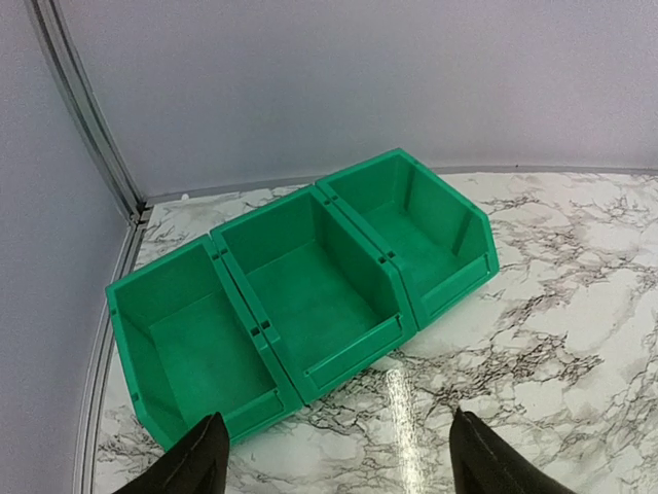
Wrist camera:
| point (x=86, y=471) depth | 9.7 in |
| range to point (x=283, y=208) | 13.8 in |
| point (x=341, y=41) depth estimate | 14.2 in |
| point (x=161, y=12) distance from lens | 11.9 in |
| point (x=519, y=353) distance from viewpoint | 12.4 in |
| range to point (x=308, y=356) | 12.7 in |
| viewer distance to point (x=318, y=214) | 14.3 in |
